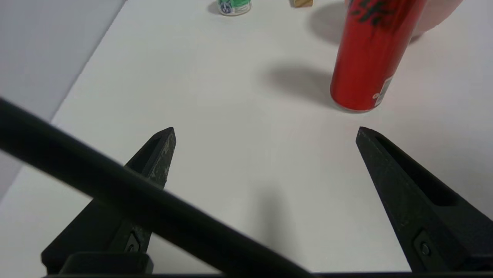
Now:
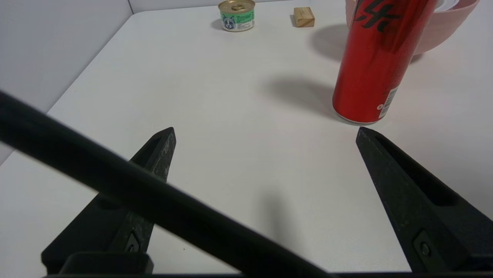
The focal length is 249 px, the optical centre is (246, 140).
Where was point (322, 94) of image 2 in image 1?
[320, 81]
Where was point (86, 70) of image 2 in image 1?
[86, 65]
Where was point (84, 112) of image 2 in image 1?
[90, 109]
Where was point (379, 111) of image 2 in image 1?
[375, 99]
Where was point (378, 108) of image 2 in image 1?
[374, 97]
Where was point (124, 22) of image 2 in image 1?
[119, 10]
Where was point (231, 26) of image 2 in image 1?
[228, 10]
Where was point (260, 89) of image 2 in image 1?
[259, 78]
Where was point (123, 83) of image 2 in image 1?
[124, 78]
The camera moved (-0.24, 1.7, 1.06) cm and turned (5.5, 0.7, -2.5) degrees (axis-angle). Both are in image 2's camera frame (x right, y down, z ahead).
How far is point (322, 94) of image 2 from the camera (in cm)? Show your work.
In image 1: (320, 81)
Lens distortion: small
With the camera's turn undone = (320, 81) rotated by (-5.5, -0.7, 2.5) degrees = (317, 109)
Parallax in y = 109 - 94 = 15 px
Pixels from centre = 109 - 140 = -31 px
Depth = (focal length × move down - pixels from centre × move ahead) / parallax = (249 × 1.7 - (-31) × 1.06) / 15 = (423.3 - (-32.86)) / 15 = 456.16 / 15 = 30.4 cm
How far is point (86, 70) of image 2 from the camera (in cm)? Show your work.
In image 1: (86, 65)
Lens distortion: small
With the camera's turn undone = (86, 65) rotated by (-5.5, -0.7, 2.5) degrees = (89, 83)
Parallax in y = 83 - 70 = 13 px
Pixels from centre = 83 - 140 = -57 px
Depth = (focal length × move down - pixels from centre × move ahead) / parallax = (249 × 1.7 - (-57) × 1.06) / 13 = (423.3 - (-60.42)) / 13 = 483.72 / 13 = 37.2 cm
